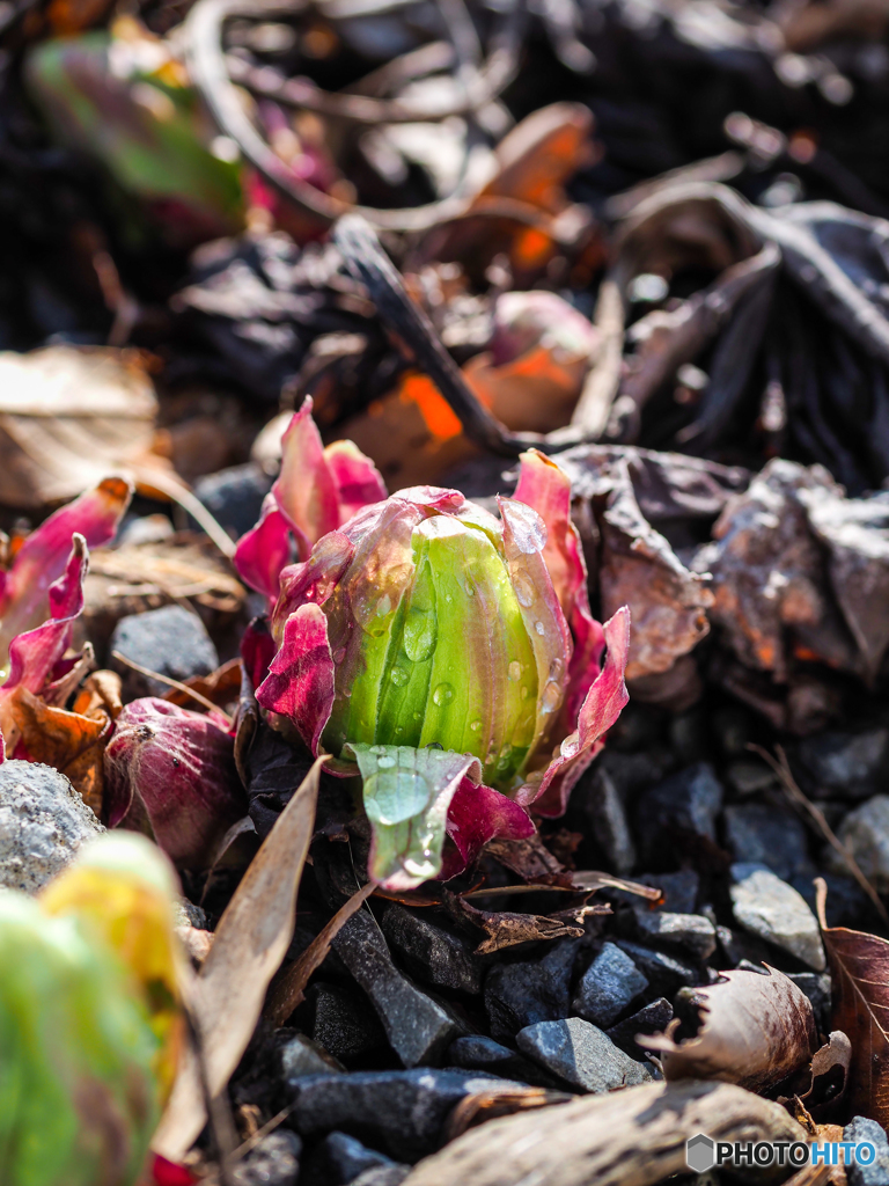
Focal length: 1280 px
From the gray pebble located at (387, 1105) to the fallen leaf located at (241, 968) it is two centimetres.
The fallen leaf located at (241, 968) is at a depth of twelve centimetres.
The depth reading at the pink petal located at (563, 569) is fifteen centimetres.
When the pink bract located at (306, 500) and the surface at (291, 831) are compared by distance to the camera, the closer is the surface at (291, 831).
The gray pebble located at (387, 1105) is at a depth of twelve centimetres.
